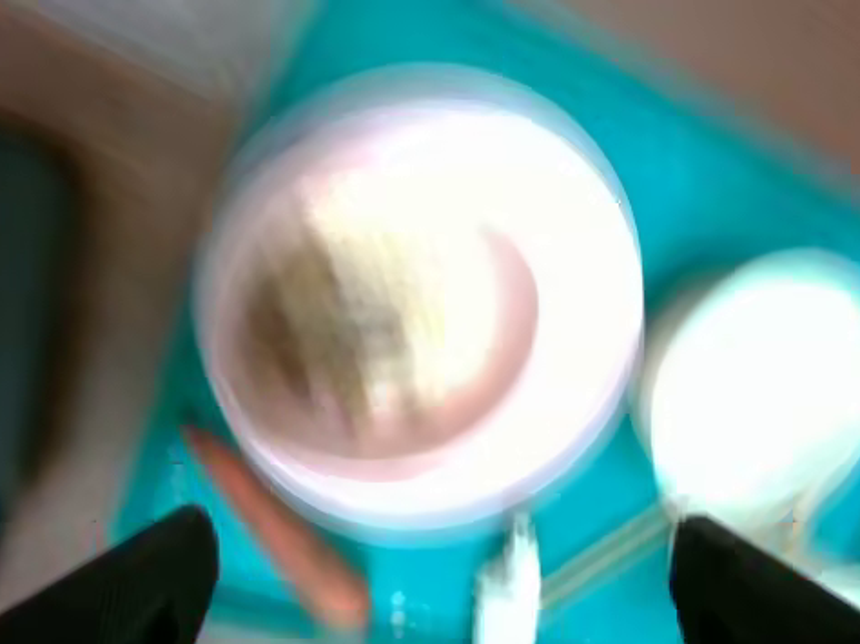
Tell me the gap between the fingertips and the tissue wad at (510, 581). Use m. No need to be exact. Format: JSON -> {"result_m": 0.21}
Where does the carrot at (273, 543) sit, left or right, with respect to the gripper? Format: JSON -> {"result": "left"}
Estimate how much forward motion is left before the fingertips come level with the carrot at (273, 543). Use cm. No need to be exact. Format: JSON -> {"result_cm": 12}
